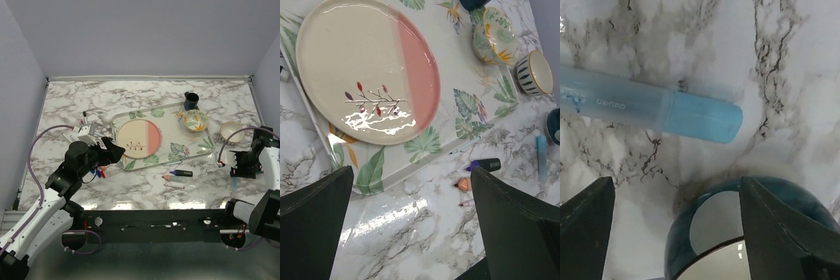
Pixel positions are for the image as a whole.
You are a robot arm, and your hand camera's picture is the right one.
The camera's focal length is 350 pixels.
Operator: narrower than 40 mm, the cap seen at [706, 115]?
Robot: yes
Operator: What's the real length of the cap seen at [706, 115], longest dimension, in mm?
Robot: I'd put the cap seen at [706, 115] at 40 mm.
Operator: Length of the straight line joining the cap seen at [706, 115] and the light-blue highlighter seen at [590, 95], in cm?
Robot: I get 5.8 cm.
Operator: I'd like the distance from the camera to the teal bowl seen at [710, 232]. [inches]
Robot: Looks like 7.2 in.
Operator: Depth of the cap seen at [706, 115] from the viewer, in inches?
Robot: It's roughly 7.2 in from the lens.
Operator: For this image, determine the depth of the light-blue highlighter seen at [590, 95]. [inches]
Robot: The depth is 6.5 in.
